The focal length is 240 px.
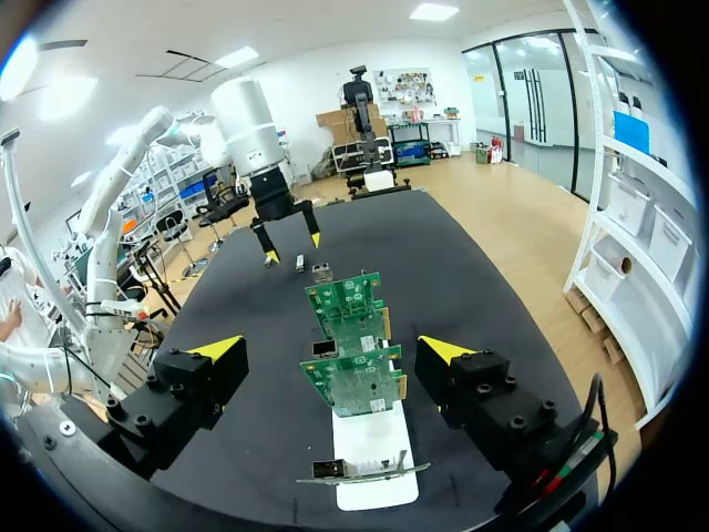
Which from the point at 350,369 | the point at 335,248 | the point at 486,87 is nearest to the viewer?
the point at 350,369

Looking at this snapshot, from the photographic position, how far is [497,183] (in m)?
2.372

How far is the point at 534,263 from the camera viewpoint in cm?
123.2

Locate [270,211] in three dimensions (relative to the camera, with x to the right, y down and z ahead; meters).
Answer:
(-0.123, -0.084, 0.398)

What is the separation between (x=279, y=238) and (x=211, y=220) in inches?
78.62

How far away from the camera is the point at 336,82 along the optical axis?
10.145ft

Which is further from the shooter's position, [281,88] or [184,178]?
[184,178]

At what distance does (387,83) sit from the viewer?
10.201 feet

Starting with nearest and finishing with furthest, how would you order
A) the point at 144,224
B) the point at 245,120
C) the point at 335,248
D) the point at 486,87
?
the point at 245,120, the point at 335,248, the point at 144,224, the point at 486,87

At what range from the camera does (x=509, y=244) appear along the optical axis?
1.464 m

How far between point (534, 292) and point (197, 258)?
11.227 ft

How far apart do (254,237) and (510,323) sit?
683 mm

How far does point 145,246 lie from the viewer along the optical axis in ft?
3.494

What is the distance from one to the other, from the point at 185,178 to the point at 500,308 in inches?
197.85

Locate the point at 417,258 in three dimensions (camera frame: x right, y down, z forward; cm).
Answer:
(14.7, 0.0, 43.2)

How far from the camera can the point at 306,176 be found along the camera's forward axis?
3961 millimetres

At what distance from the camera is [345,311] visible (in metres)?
0.219

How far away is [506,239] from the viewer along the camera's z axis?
1514 mm

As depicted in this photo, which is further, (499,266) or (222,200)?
(222,200)

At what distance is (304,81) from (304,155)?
1362 mm

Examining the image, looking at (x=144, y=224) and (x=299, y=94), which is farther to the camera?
(x=299, y=94)

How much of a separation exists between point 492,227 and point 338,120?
2.718m

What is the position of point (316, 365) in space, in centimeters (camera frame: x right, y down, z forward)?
(-1.5, 6.7, 13.7)
